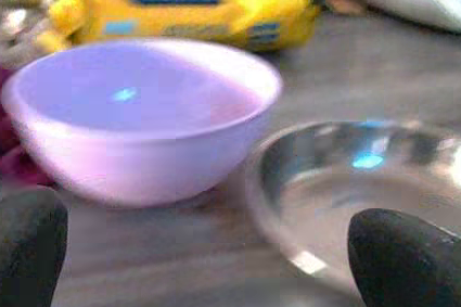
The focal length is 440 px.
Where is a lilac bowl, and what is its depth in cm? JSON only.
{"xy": [150, 146], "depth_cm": 19.3}
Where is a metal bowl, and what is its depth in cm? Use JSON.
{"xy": [314, 175], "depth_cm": 24.8}
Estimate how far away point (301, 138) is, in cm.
24.4
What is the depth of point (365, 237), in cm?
9.5
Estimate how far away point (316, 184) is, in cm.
24.1
